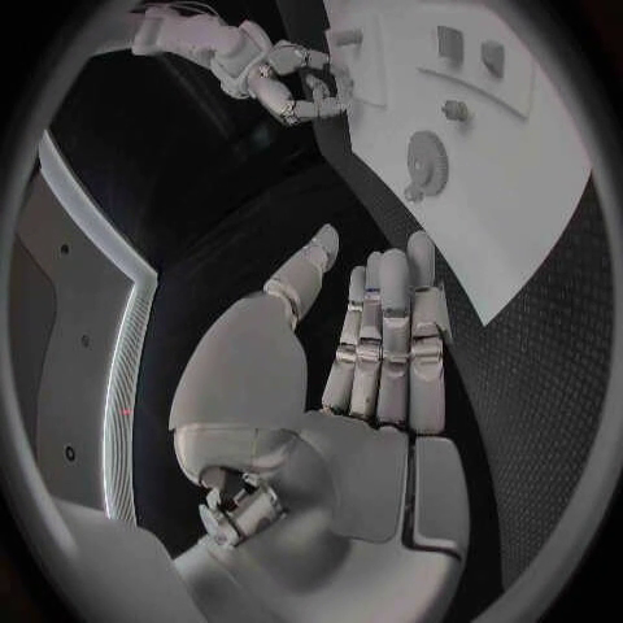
- distance from camera to pixel x=218, y=192: 1126 millimetres
- pixel x=249, y=227 distance from lens: 1148 millimetres
- depth at pixel x=427, y=140: 128 millimetres
- pixel x=460, y=205 distance to camera: 135 millimetres
- pixel x=227, y=243 z distance from camera: 1157 millimetres
- foreground pick, pixel x=332, y=122 vs pixel x=226, y=196: pixel x=332, y=122
- range pixel x=427, y=140 to pixel x=249, y=227: 1215 millimetres
- Distance (pixel x=332, y=122, pixel x=226, y=196): 1118 millimetres
